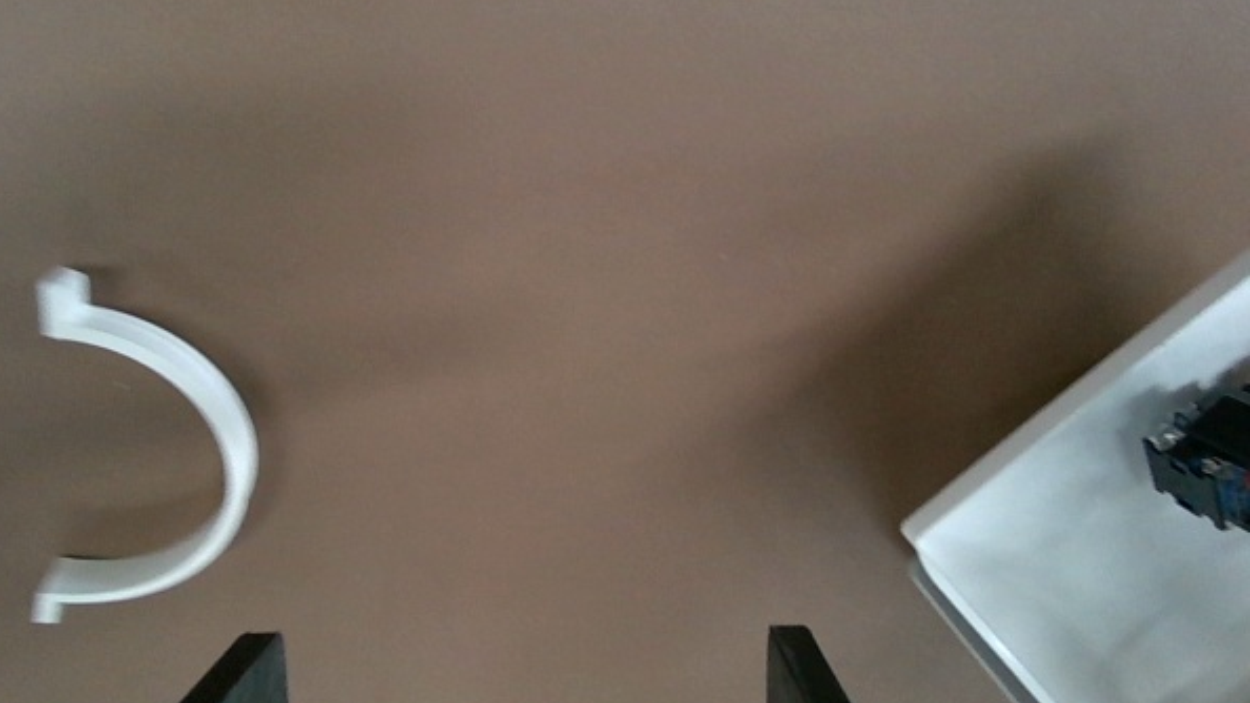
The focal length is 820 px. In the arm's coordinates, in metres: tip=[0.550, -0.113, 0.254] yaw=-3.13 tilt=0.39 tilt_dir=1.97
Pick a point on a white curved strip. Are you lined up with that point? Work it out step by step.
White curved strip: at (78, 581)
Going straight down, the gripper lands at: (477, 238)
Gap right in the picture ≈ -0.223 m
Gap up in the picture ≈ -0.167 m
Picture right, in the arm's axes = (cos(yaw), sin(yaw)) = (cos(-3.13), sin(-3.13)) = (-1.000, -0.012)
Picture up, in the arm's axes = (-sin(yaw), cos(yaw)) = (0.012, -1.000)
Move = gap right × picture right + gap up × picture up = -0.223 × (-1.000, -0.012) + (-0.167) × (0.012, -1.000) = (0.221, 0.170) m
New position = tip + move = (0.550, -0.113) + (0.221, 0.170) = (0.771, 0.057) m
Distance to move = √(0.221² + 0.170²) = 0.279 m
Lined up (within 0.02 m)? 0.279 ≥ 0.02, so no
